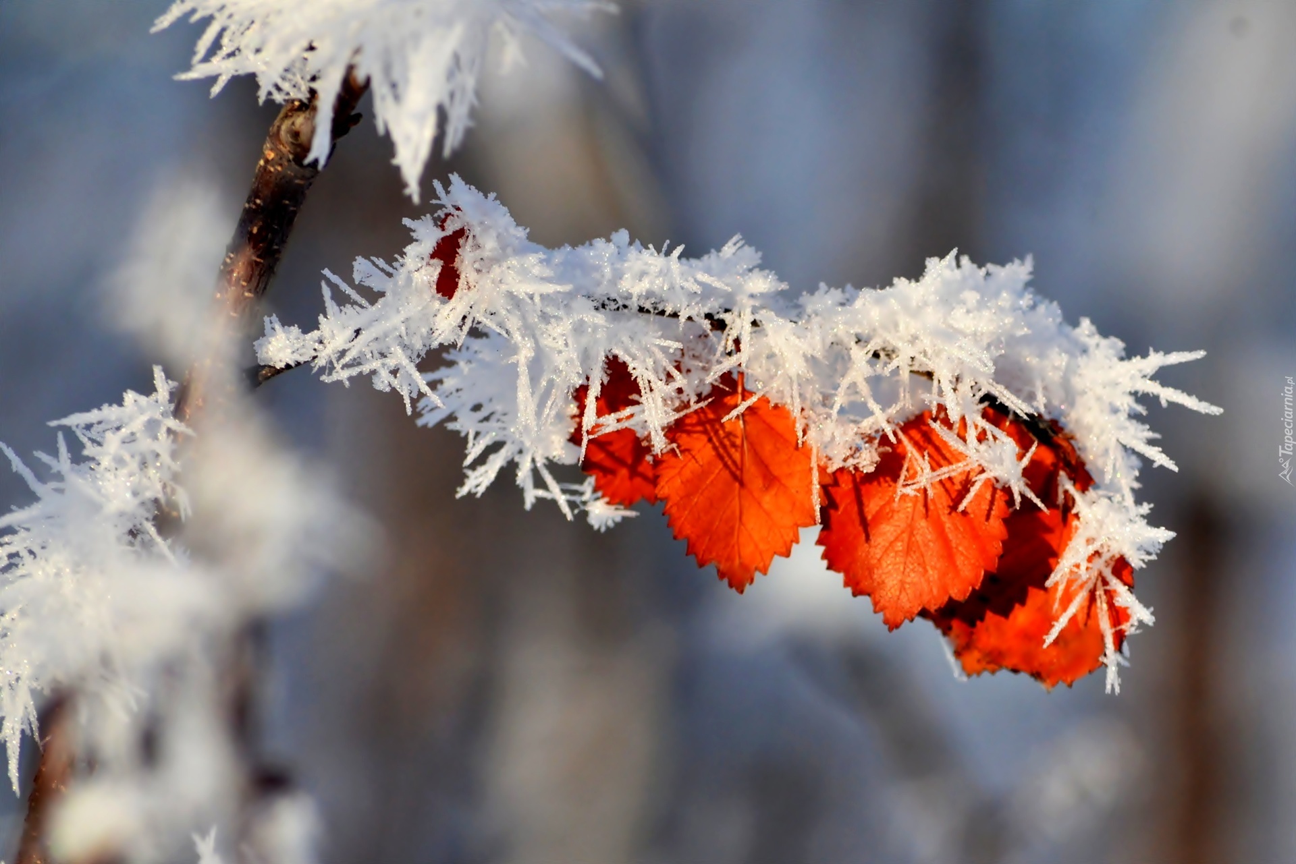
Camera-to-red autumn leaf at x=1025, y=578 range in centimeters? Round it. Leave out the unit.
=> 10
Give the depth of the spot at pixel x=959, y=545 relative to the camera. In centimeters, please. Round it. Leave out the unit.
=> 10
So how far away from us is the spot at pixel x=1097, y=415 in this picture in centimeters? Round it. Leave out the unit.
=> 10
How far does the spot at pixel x=472, y=377 sit from the red autumn leaf at x=1025, y=578 in centimeters? Round it. Leave out the unit.
=> 7
The spot at pixel x=472, y=377 is how far from the camera in centimeters? Round it. Leave out the unit.
=> 11
How far does the spot at pixel x=719, y=434 lie from the point of view of this shot in centimeters? Round it. Leave out the unit.
=> 10
What is the true 3D distance from the spot at pixel x=719, y=434 to the spot at pixel x=959, y=545 in centimeters? Round it. Leave out the unit.
=> 3
